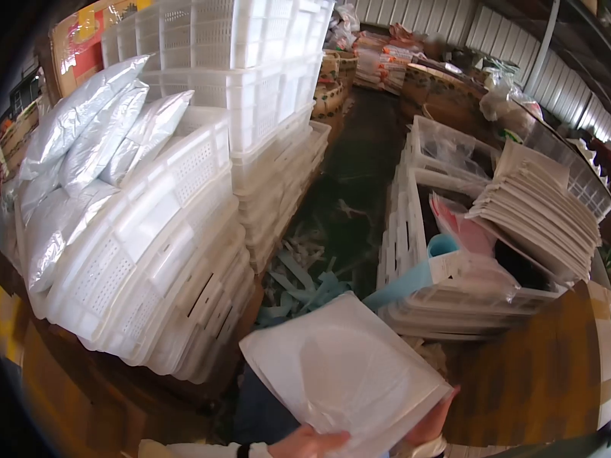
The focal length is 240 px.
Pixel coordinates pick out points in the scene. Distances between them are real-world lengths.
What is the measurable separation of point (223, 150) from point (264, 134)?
137 mm

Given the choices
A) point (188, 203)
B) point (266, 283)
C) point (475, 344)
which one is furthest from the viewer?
point (266, 283)

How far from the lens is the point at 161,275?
311mm

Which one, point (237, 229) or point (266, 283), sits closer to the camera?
point (237, 229)

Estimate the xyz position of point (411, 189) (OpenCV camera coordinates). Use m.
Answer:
(0.285, -0.109, 0.583)

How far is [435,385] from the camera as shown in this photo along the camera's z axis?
0.240 metres

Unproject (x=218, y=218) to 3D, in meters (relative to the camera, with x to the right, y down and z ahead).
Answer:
(-0.170, -0.021, 0.437)

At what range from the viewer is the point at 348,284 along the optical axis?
0.938m

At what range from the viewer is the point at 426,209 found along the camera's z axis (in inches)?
22.15

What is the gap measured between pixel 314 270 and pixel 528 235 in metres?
0.816

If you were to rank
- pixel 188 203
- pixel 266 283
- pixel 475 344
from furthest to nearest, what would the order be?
pixel 266 283
pixel 475 344
pixel 188 203

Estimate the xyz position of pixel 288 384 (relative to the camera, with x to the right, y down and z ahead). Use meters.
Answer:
(-0.033, 0.230, 0.293)

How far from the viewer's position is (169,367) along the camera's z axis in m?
0.353

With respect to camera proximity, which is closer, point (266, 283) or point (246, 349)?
point (246, 349)

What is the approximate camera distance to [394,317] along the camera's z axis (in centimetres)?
54.8

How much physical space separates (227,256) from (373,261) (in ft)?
2.339

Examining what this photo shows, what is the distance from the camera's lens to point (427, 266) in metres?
0.395

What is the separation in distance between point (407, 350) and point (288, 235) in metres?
0.875

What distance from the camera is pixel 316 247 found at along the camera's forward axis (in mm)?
1093

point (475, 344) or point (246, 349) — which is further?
point (475, 344)

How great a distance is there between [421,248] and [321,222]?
79.3cm

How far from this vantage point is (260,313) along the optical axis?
844mm

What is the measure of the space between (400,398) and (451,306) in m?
0.307
